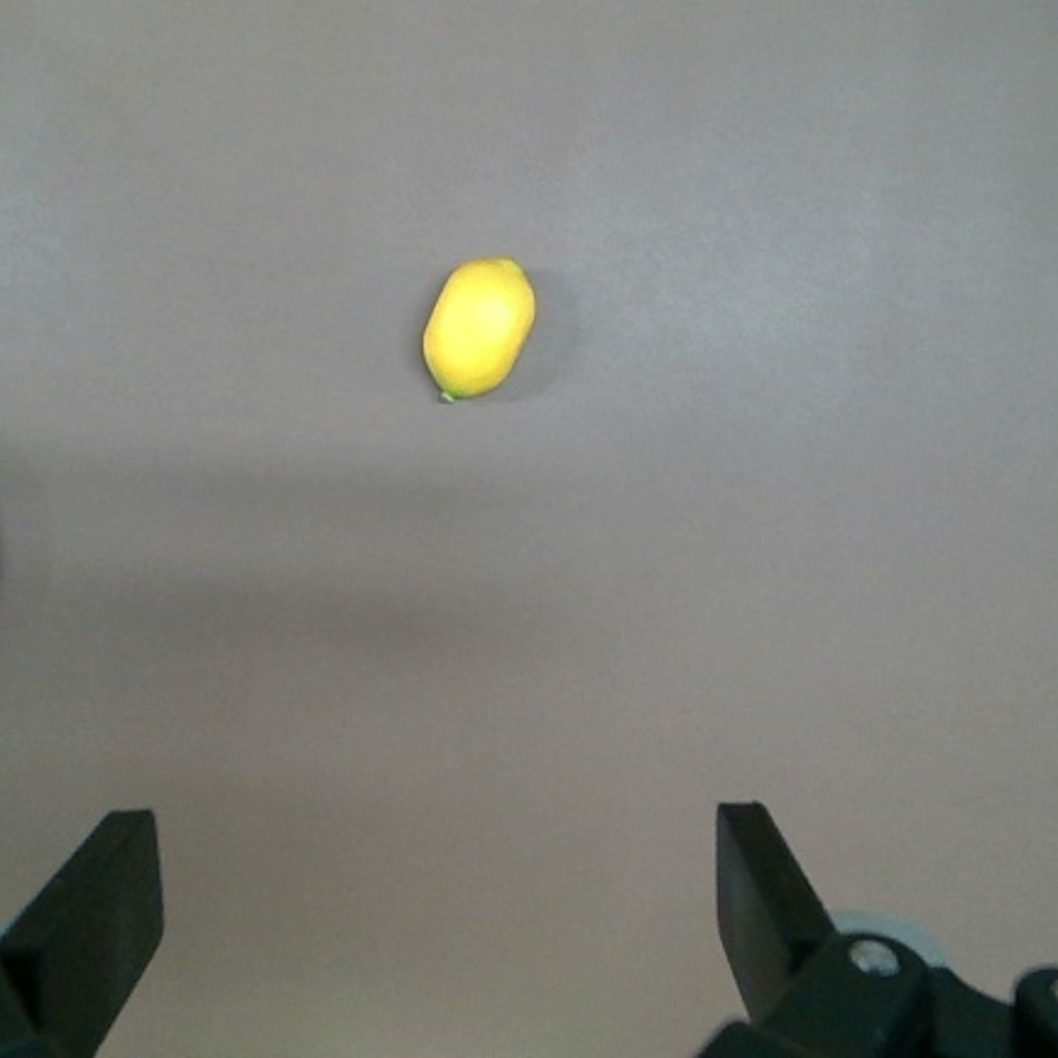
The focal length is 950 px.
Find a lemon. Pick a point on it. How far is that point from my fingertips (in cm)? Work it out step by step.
Where the fingertips would meet: at (440, 819), depth ≈ 16.4 cm
Lemon: at (478, 329), depth ≈ 54.1 cm
Ahead = object depth - fingertip depth = 54.1 - 16.4 = 37.7 cm
Right of the fingertips ≈ -0.3 cm
Down from the fingertips ≈ -14.2 cm
Total distance = √(ahead² + right² + down²) = √(37.7² + (-0.3)² + (-14.2)²) = 40.3 cm
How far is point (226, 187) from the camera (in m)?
0.60
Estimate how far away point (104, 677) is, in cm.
64.7
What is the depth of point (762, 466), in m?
0.61
